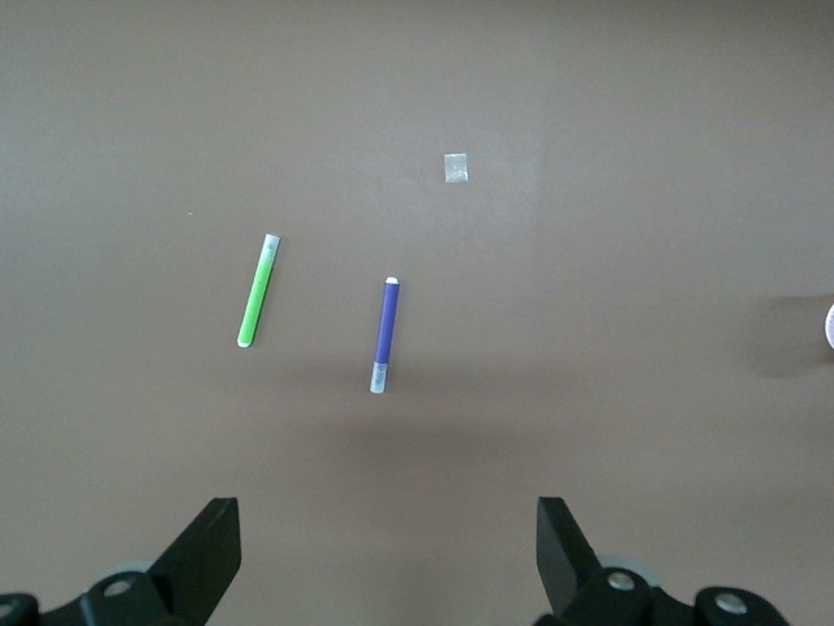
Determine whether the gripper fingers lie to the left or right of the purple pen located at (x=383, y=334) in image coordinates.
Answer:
right
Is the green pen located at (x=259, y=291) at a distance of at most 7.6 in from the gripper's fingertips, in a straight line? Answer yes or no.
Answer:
no
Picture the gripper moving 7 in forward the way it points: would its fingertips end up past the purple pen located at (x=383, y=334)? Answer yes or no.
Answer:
no
